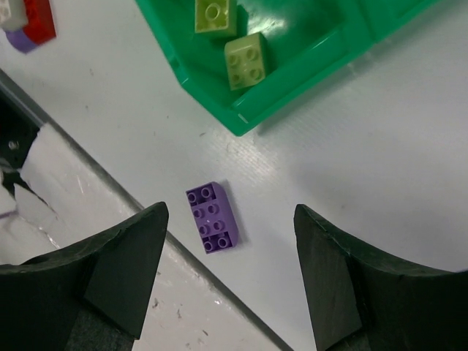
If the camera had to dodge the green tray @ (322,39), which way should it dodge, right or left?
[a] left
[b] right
a
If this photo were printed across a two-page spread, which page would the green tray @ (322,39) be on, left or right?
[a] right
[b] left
a
